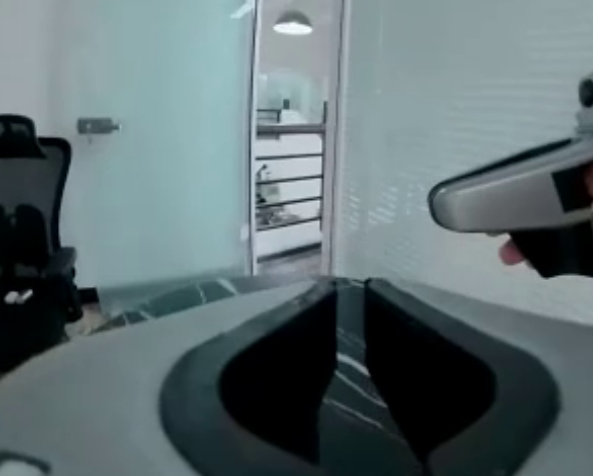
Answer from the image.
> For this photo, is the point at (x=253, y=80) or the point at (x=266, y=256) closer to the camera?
I'd say the point at (x=253, y=80).
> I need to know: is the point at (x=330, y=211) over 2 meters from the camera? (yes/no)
no
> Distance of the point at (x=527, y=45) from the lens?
0.38 meters, roughly.
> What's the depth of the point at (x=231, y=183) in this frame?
1.83 meters, roughly.
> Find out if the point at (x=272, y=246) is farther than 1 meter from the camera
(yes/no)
yes
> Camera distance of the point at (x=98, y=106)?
Approximately 1.34 meters.
